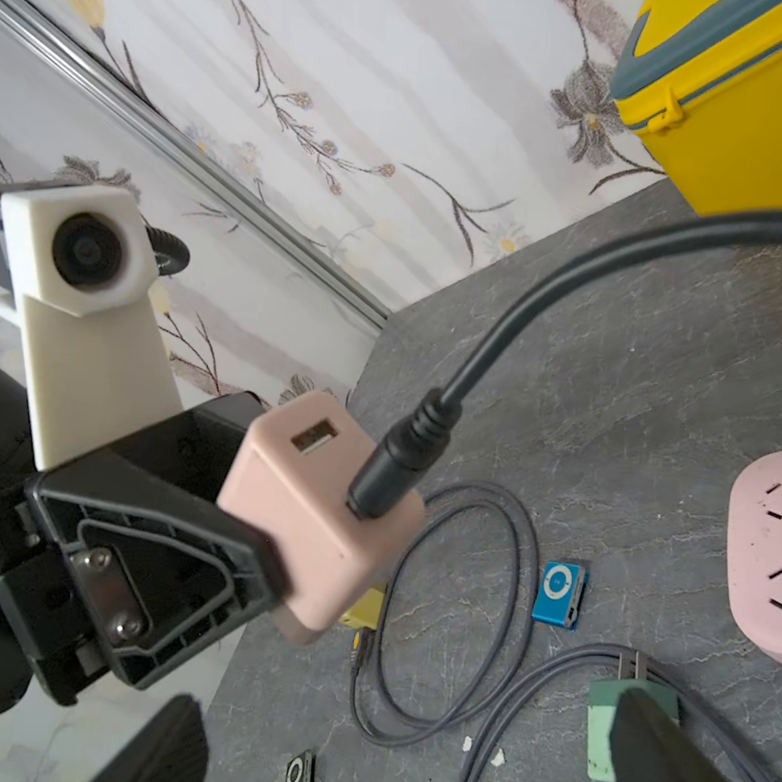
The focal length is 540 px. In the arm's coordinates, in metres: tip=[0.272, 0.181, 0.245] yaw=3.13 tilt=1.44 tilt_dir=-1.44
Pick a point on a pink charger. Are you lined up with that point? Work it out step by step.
Pink charger: pixel (318, 518)
Where the gripper would land, going straight down: below the image
Offset right in the image ≈ -0.003 m
Offset up in the image ≈ 0.037 m
Image right, in the arm's axes = (cos(yaw), sin(yaw)) = (cos(3.13), sin(3.13)) = (-1.000, 0.012)
Image up, in the arm's axes = (-sin(yaw), cos(yaw)) = (-0.012, -1.000)
Move = offset right × image right + offset up × image up = -0.003 × (-1.000, 0.012) + 0.037 × (-0.012, -1.000) = (0.003, -0.037) m
Target = tip + move = (0.272, 0.181) + (0.003, -0.037) = (0.275, 0.144) m
Distance to move = √(0.003² + (-0.037)²) = 0.037 m
Lined up (within 0.02 m)? 0.037 ≥ 0.02, so no
